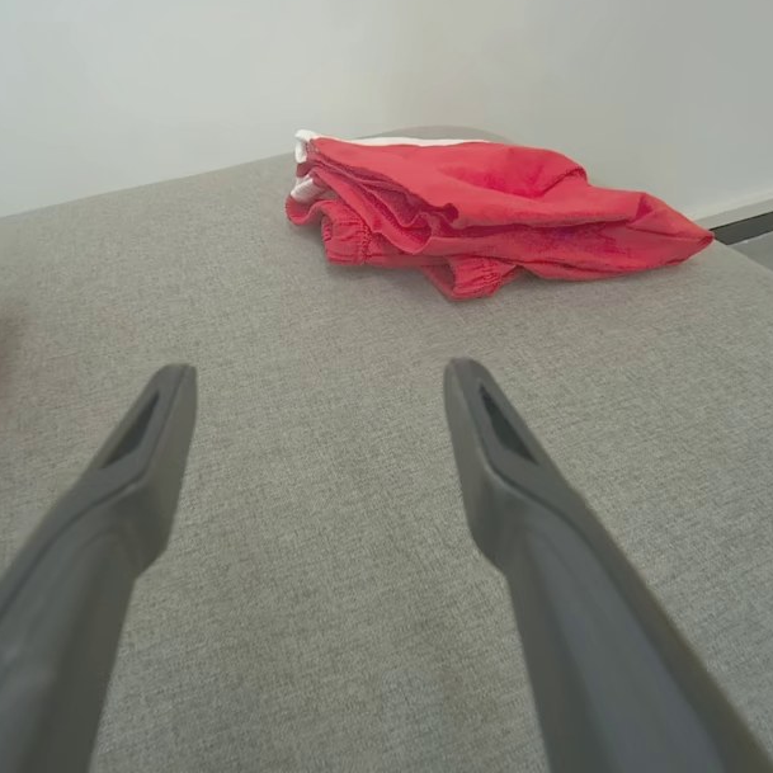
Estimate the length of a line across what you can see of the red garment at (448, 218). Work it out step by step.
Real span ≈ 22.0 cm
Endpoints: (287, 210), (710, 232)
Span in the image = √((710 - 287)² + (232 - 210)²) = 424 px
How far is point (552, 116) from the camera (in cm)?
73.9
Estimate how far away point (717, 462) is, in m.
0.218
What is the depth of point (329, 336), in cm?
27.8
